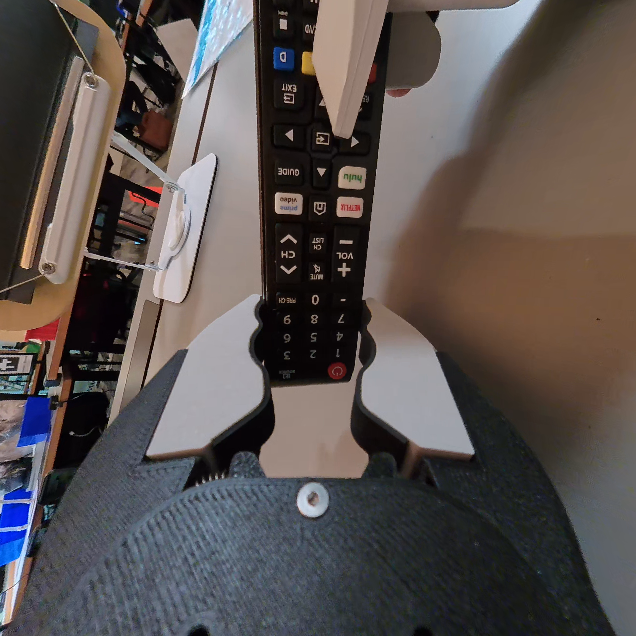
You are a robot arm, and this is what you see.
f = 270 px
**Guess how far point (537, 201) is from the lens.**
4.6 in

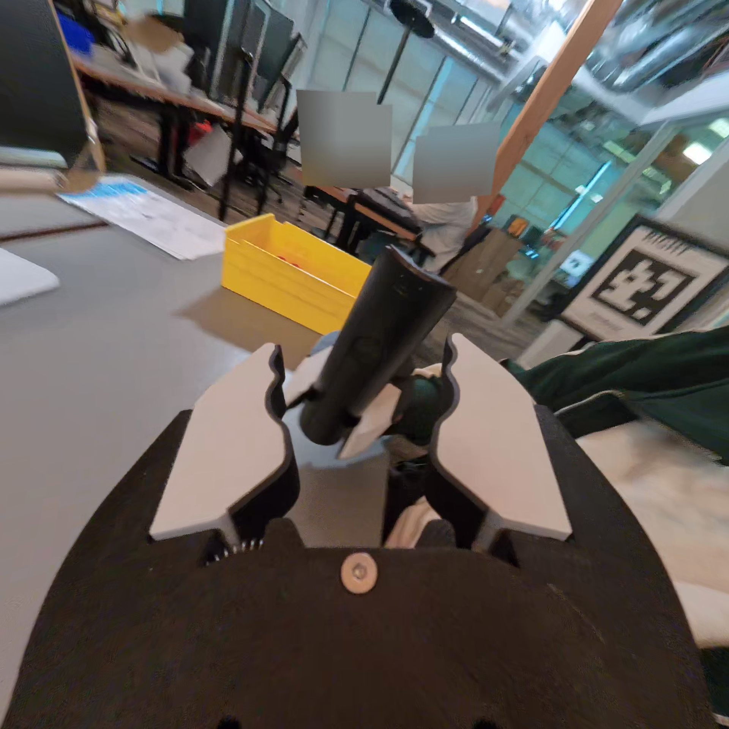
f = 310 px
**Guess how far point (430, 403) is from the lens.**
16.5 in

